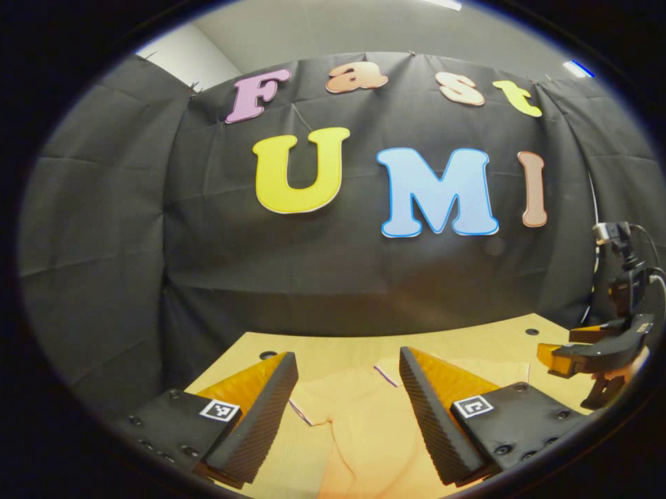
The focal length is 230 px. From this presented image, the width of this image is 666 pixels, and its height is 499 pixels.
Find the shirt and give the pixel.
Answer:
(361, 430)

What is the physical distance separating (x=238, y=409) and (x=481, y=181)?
887 millimetres

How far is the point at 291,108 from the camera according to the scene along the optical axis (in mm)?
820

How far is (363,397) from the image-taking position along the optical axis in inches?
16.18

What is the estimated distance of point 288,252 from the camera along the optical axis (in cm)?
77.3

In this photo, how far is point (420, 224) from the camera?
69.1 cm

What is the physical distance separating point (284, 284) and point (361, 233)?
337 mm

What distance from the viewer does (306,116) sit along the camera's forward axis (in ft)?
2.638

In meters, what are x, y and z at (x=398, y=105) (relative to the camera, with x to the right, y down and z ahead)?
(0.257, -0.676, 0.702)

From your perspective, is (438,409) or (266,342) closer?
(438,409)

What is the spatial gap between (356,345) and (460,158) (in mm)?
847

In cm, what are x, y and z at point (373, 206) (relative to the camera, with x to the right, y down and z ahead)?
(13.6, -16.4, 72.7)

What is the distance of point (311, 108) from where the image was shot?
803 mm

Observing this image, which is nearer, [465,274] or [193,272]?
[465,274]

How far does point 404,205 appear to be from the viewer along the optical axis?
0.698 m

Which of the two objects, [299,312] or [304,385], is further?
[299,312]

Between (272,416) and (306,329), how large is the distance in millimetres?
729

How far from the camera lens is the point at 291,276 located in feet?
2.519
